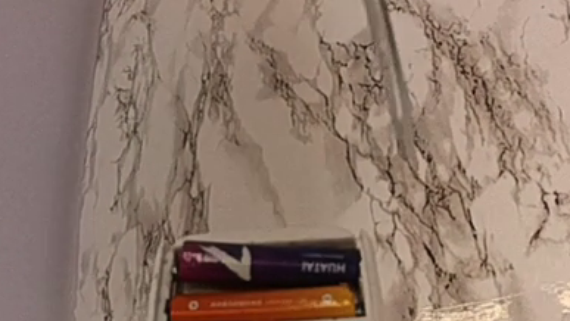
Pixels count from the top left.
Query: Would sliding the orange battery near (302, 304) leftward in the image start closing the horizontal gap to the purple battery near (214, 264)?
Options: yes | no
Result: yes
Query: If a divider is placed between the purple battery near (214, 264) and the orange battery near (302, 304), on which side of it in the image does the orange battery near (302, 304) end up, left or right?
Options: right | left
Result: right
